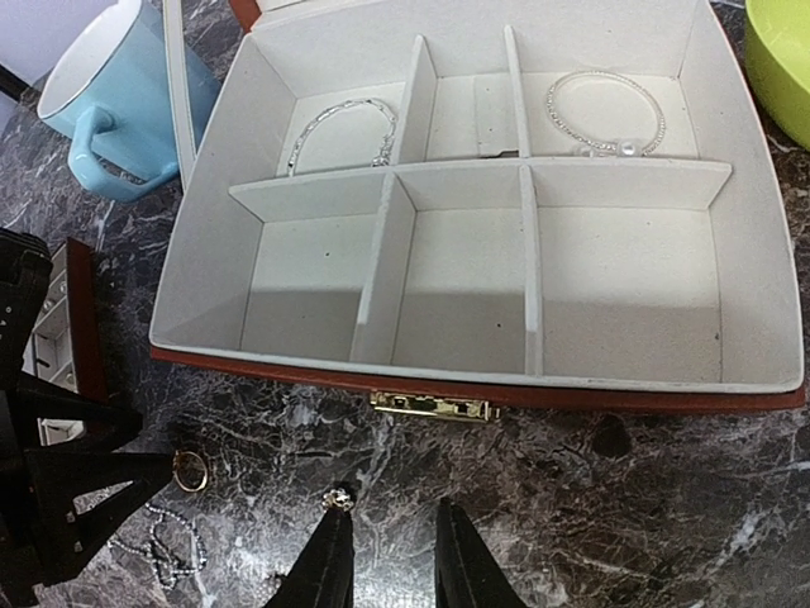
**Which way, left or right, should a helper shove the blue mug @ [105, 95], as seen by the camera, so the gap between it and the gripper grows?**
Left

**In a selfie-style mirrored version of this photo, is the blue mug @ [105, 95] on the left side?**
No

